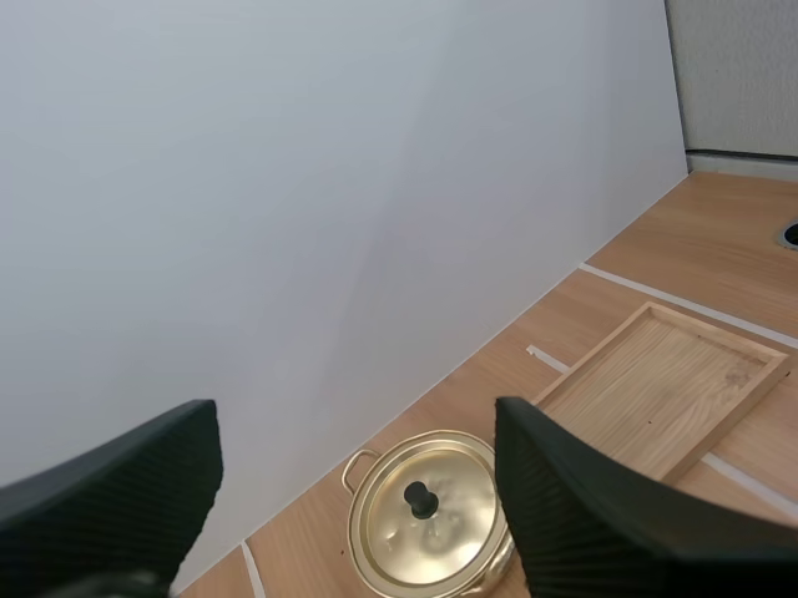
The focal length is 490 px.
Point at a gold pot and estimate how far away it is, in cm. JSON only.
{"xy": [428, 535], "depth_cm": 43.8}
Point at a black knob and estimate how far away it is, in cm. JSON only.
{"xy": [422, 501], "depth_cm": 44.2}
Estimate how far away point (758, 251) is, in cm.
61.3
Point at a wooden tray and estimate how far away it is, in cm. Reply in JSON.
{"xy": [668, 383], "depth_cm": 52.0}
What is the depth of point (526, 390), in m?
0.609
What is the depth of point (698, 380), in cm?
50.7
